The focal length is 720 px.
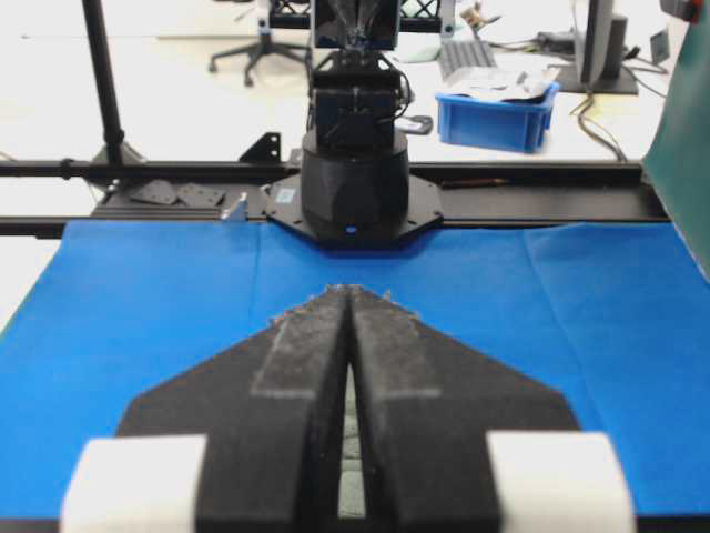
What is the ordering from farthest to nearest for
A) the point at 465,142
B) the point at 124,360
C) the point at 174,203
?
the point at 465,142
the point at 174,203
the point at 124,360

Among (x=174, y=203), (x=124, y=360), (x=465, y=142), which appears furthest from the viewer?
(x=465, y=142)

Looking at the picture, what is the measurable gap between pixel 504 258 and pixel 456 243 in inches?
2.12

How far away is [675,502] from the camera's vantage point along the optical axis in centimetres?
47.0

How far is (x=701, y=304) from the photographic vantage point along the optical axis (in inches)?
26.72

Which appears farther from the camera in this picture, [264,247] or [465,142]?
[465,142]

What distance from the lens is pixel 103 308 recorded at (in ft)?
2.138

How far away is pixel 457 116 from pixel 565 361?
0.884 metres

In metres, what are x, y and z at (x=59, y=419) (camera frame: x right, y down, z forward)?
(-0.213, 0.104, 0.528)

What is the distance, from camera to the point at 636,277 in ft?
2.342

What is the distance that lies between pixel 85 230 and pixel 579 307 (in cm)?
51.1

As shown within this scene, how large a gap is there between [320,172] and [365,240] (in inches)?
3.30

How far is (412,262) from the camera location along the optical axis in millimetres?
732

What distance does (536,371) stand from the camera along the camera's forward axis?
23.10 inches

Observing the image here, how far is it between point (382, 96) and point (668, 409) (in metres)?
0.378

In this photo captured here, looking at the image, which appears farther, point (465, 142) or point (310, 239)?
point (465, 142)

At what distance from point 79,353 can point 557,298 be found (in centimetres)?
42.9

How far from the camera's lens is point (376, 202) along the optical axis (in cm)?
75.5

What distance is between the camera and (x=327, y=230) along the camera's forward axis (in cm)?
75.4

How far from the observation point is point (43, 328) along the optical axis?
624 millimetres

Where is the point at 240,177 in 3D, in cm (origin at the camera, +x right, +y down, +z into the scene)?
(-13.9, -12.6, 91.0)

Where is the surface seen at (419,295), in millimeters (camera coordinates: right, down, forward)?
(65, 18, 677)

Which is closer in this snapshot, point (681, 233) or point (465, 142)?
point (681, 233)
